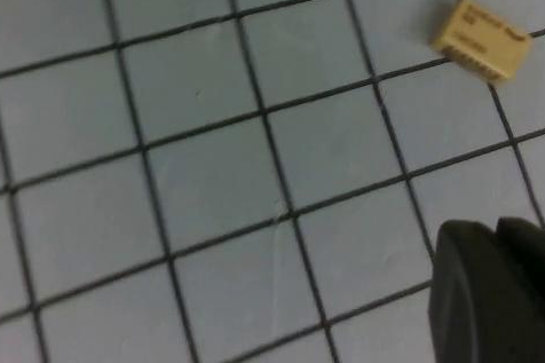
To set a sponge in the opposite half of the image from the eraser, should the robot put it in the left or right half?
Left.

From the viewpoint of someone looking back toward the camera, is the eraser on their left or right?
Left.

